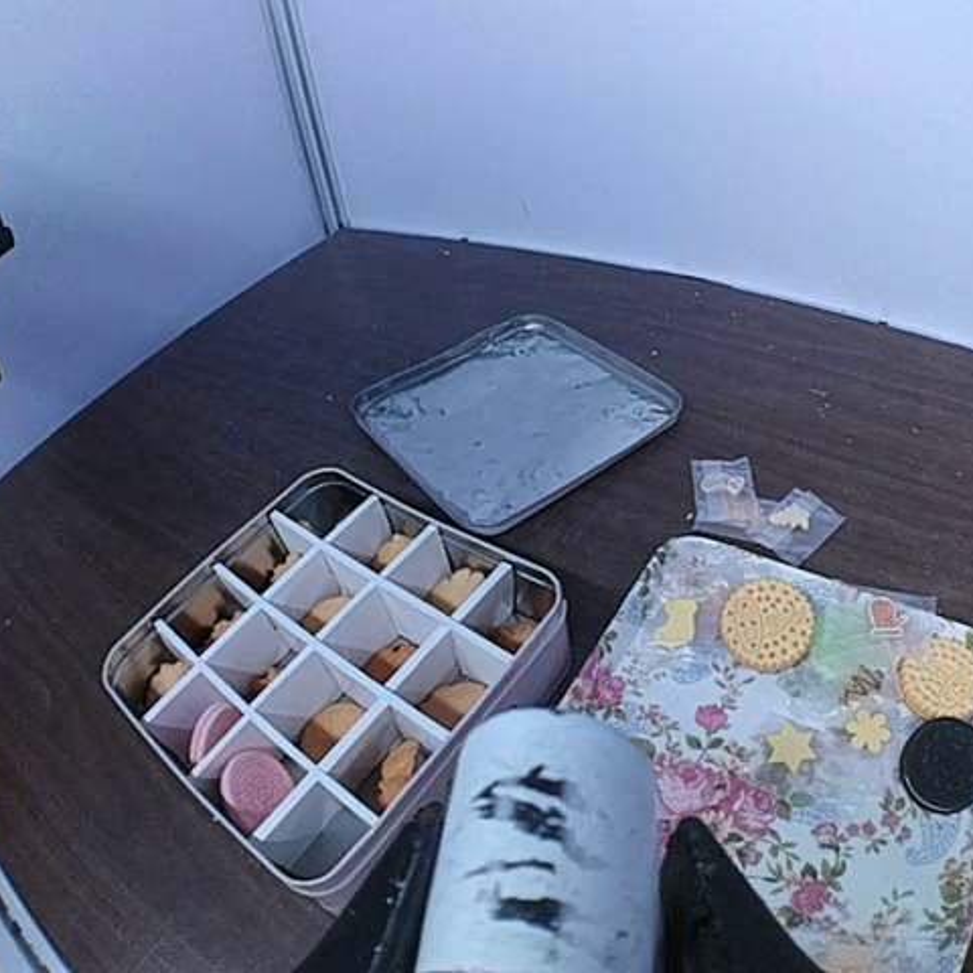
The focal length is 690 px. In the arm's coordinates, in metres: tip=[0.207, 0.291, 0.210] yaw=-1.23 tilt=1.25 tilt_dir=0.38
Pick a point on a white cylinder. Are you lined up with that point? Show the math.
White cylinder: at (548, 852)
Spot straight below the gripper: (554, 849)
Offset right in the image ≈ 0.002 m
Offset up in the image ≈ -0.008 m
Image right, in the arm's axes = (cos(yaw), sin(yaw)) = (cos(-1.23), sin(-1.23)) = (0.334, -0.942)
Image up, in the arm's axes = (-sin(yaw), cos(yaw)) = (0.942, 0.334)
Move = offset right * image right + offset up * image up = 0.002 * (0.334, -0.942) + (-0.008) * (0.942, 0.334) = (-0.007, -0.005) m
Goal = tip + move = (0.207, 0.291) + (-0.007, -0.005) = (0.200, 0.286) m
Distance to move = sqrt((-0.007)^2 + (-0.005)^2) = 0.009 m
Lined up (within 0.02 m)? 0.009 < 0.02, so yes
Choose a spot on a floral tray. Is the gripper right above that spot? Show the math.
Floral tray: at (872, 880)
Spot straight below the gripper: (554, 849)
Offset right in the image ≈ 0.112 m
Offset up in the image ≈ 0.029 m, after correcting for the viewing angle (in raw pixels, the point is below the landing spot)
Image right, in the arm's axes = (cos(yaw), sin(yaw)) = (cos(-1.23), sin(-1.23)) = (0.334, -0.942)
Image up, in the arm's axes = (-sin(yaw), cos(yaw)) = (0.942, 0.334)
Move = offset right * image right + offset up * image up = 0.112 * (0.334, -0.942) + 0.029 * (0.942, 0.334) = (0.065, -0.096) m
Goal = tip + move = (0.207, 0.291) + (0.065, -0.096) = (0.272, 0.195) m
Distance to move = sqrt(0.065^2 + (-0.096)^2) = 0.116 m
Lined up (within 0.02 m)? 0.116 >= 0.02, so no
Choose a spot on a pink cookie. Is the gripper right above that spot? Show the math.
Pink cookie: at (256, 779)
Spot straight below the gripper: (554, 849)
Offset right in the image ≈ -0.152 m
Offset up in the image ≈ 0.079 m
Image right, in the arm's axes = (cos(yaw), sin(yaw)) = (cos(-1.23), sin(-1.23)) = (0.334, -0.942)
Image up, in the arm's axes = (-sin(yaw), cos(yaw)) = (0.942, 0.334)
Move = offset right * image right + offset up * image up = -0.152 * (0.334, -0.942) + 0.079 * (0.942, 0.334) = (0.024, 0.170) m
Goal = tip + move = (0.207, 0.291) + (0.024, 0.170) = (0.231, 0.461) m
Distance to move = sqrt(0.024^2 + 0.170^2) = 0.172 m
Lined up (within 0.02 m)? 0.172 >= 0.02, so no
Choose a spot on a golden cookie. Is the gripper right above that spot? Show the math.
Golden cookie: at (769, 619)
Spot straight below the gripper: (554, 849)
Offset right in the image ≈ 0.087 m
Offset up in the image ≈ 0.163 m
Image right, in the arm's axes = (cos(yaw), sin(yaw)) = (cos(-1.23), sin(-1.23)) = (0.334, -0.942)
Image up, in the arm's axes = (-sin(yaw), cos(yaw)) = (0.942, 0.334)
Move = offset right * image right + offset up * image up = 0.087 * (0.334, -0.942) + 0.163 * (0.942, 0.334) = (0.183, -0.028) m
Goal = tip + move = (0.207, 0.291) + (0.183, -0.028) = (0.390, 0.263) m
Distance to move = sqrt(0.183^2 + (-0.028)^2) = 0.185 m
Lined up (within 0.02 m)? 0.185 >= 0.02, so no
